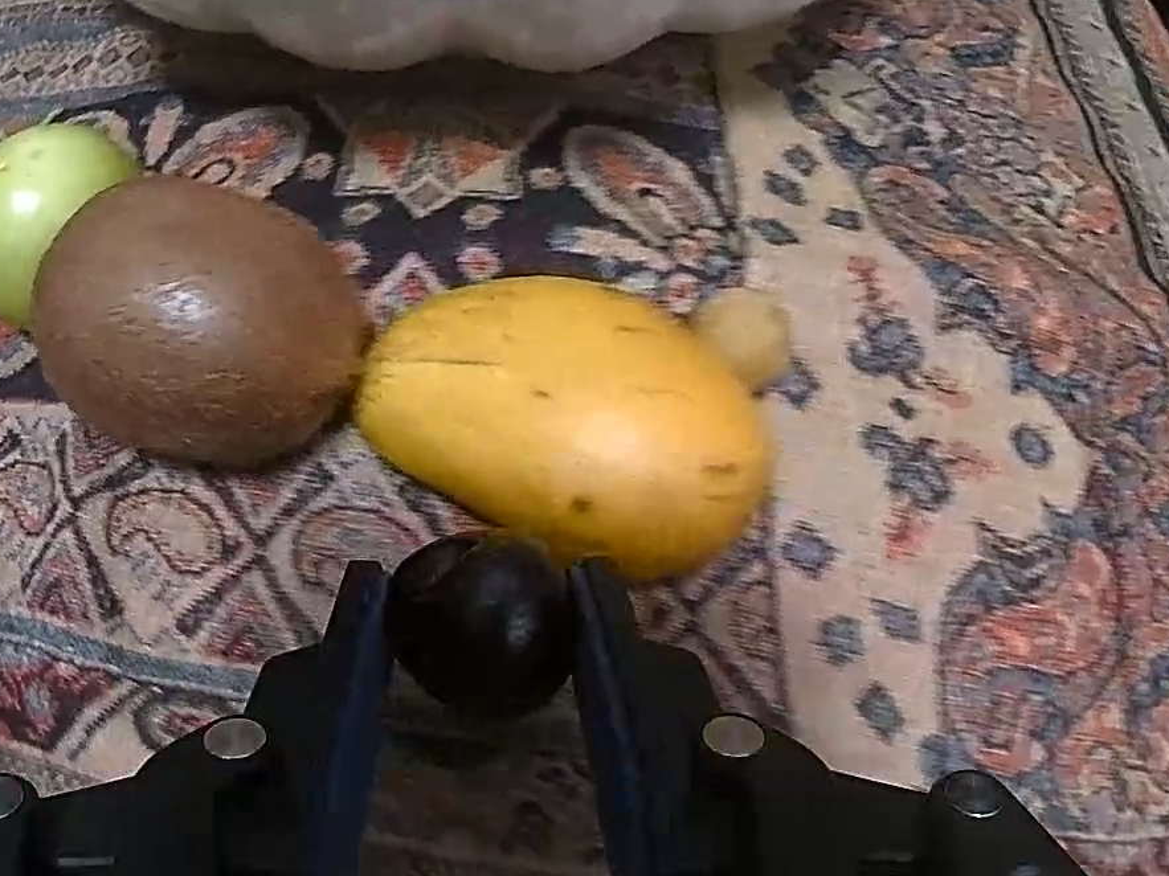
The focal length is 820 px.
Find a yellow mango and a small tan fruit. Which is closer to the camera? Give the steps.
Yellow mango: pixel (573, 422), depth: about 12.7 cm
Small tan fruit: pixel (746, 336), depth: about 15.1 cm
Compare the depths: 12.7 < 15.1
Closer: yellow mango
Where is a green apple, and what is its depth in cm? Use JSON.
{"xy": [28, 225], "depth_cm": 15.1}
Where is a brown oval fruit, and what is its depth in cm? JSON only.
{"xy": [200, 319], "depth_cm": 12.7}
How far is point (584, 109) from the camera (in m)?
0.204
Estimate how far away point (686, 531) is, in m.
0.124
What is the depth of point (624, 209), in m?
0.183
